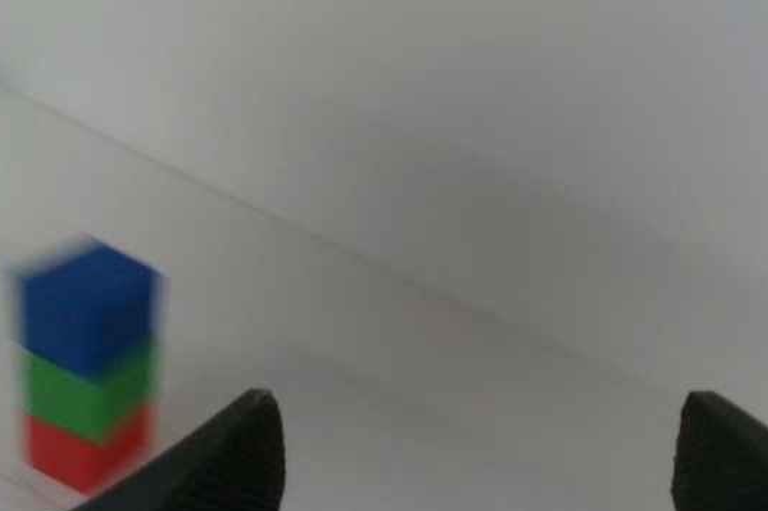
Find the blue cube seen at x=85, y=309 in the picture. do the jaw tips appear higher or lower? lower
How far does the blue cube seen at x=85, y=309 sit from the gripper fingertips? roughly 275mm
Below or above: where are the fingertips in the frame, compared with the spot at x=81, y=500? above
